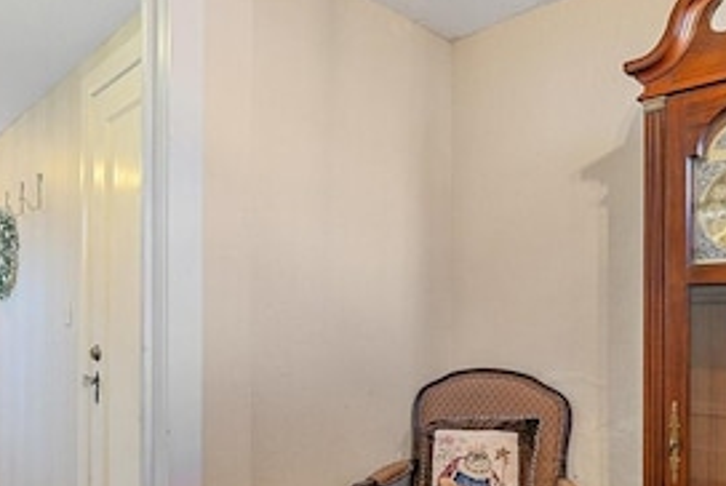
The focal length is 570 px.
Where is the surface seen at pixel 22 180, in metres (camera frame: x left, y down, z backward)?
(2.05, -0.33, -3.49)

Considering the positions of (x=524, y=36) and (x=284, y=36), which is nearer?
(x=284, y=36)

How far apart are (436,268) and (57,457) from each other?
2113 millimetres

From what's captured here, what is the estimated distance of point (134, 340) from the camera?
2.28 m

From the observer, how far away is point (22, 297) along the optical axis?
3295 mm

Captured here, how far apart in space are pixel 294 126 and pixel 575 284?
1132mm

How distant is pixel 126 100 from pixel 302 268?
1119 mm

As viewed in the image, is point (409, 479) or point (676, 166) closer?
point (676, 166)

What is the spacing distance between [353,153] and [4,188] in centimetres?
279

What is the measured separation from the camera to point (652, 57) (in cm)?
158

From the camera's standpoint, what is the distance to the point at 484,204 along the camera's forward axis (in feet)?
7.85

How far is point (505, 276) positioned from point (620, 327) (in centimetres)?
47

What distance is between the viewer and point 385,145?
2.30 meters

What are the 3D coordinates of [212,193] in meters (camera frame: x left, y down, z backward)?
(0.43, -0.11, -1.63)

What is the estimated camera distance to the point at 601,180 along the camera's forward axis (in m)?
2.10

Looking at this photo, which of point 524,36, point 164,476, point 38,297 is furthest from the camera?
point 38,297

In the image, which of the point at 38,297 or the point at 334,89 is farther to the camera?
the point at 38,297

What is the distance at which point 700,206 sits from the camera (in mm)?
1490

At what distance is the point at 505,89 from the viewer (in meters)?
2.42

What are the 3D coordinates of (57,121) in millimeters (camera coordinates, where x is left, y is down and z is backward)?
(1613, -590, -3107)

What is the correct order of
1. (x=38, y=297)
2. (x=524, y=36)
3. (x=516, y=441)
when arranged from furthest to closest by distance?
(x=38, y=297) → (x=524, y=36) → (x=516, y=441)

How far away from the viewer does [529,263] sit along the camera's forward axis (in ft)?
7.31

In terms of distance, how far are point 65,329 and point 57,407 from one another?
409 millimetres
